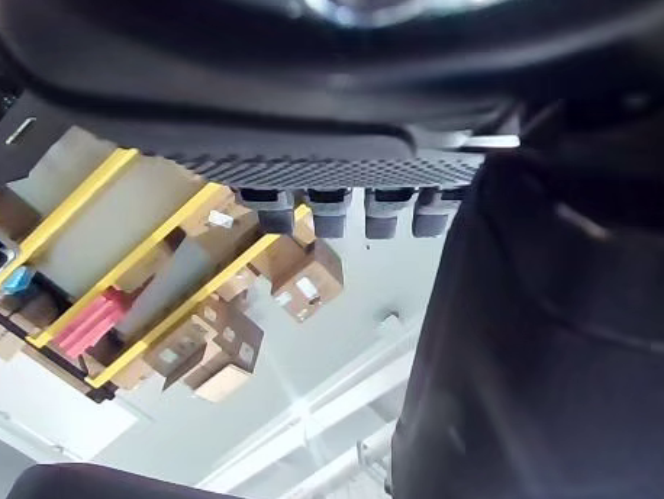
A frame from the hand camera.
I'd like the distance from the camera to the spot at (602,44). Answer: Roughly 4.9 centimetres from the viewpoint.
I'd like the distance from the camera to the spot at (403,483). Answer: Roughly 7.7 centimetres from the viewpoint.
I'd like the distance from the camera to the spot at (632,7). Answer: Roughly 4.8 centimetres from the viewpoint.
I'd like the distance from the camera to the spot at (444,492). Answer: Roughly 6.6 centimetres from the viewpoint.
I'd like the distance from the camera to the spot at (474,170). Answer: Roughly 7.2 centimetres from the viewpoint.
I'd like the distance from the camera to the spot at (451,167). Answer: Roughly 7.5 centimetres from the viewpoint.
